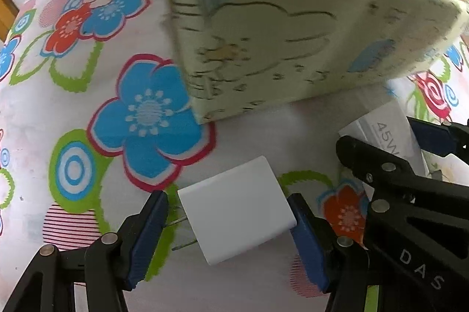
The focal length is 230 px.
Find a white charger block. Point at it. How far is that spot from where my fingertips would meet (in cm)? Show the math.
Where the fingertips would meet: pixel (224, 194), depth ≈ 13.1 cm
White charger block: pixel (236, 210), depth ≈ 9.7 cm
Ahead = object depth - fingertip depth = 9.7 - 13.1 = -3.4 cm
Right of the fingertips ≈ 0.5 cm
Down from the fingertips ≈ -0.1 cm
Straight-line distance = √(ahead² + right² + down²) = √((-3.4)² + 0.5² + (-0.1)²) = 3.4 cm
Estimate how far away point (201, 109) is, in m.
0.114
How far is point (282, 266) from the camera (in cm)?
11.1
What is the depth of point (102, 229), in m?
0.116
